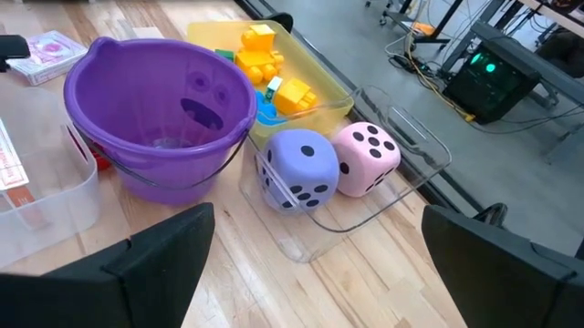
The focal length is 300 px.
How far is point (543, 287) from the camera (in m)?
0.062
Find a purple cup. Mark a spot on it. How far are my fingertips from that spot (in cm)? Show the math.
Where the fingertips would meet: pixel (320, 215), depth: about 10.9 cm
Purple cup: pixel (160, 113), depth: about 37.0 cm
Forward = object depth - fingertip depth = 37.0 - 10.9 = 26.1 cm
Right of the fingertips: about -17.6 cm
Down from the fingertips: about -8.4 cm
Straight-line distance = sqrt(forward^2 + right^2 + down^2) = sqrt(26.1^2 + (-17.6)^2 + (-8.4)^2) = 32.6 cm
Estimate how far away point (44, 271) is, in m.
0.273
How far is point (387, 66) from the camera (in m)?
2.754
